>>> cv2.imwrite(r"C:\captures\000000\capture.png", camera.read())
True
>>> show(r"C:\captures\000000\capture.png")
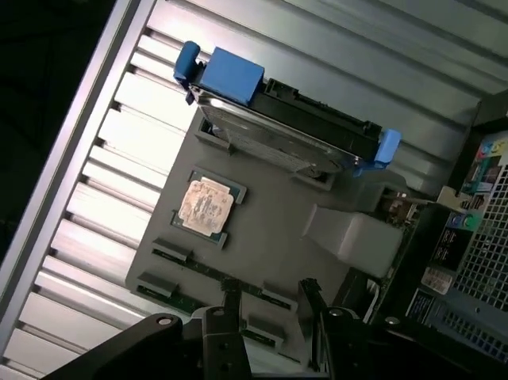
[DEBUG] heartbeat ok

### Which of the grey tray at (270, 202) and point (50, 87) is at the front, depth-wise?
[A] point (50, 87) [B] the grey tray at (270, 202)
B

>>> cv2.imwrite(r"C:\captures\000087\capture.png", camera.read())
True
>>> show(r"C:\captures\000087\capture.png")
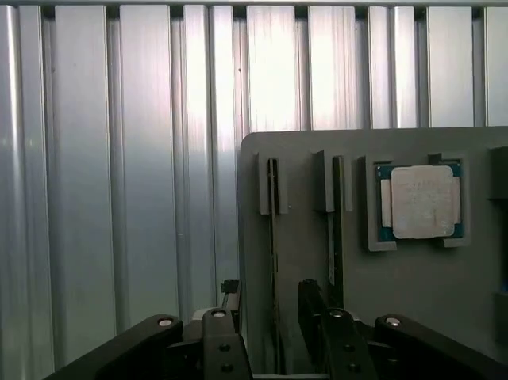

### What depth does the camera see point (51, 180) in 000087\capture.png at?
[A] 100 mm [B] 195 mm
B

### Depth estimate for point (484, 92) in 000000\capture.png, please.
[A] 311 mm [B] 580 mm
A

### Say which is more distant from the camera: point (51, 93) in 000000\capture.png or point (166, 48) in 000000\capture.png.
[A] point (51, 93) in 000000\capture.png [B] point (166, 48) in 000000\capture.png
A

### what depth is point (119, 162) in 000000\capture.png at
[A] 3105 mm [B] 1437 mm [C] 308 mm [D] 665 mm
C

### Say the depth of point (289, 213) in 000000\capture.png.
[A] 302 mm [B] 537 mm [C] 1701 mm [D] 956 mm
A

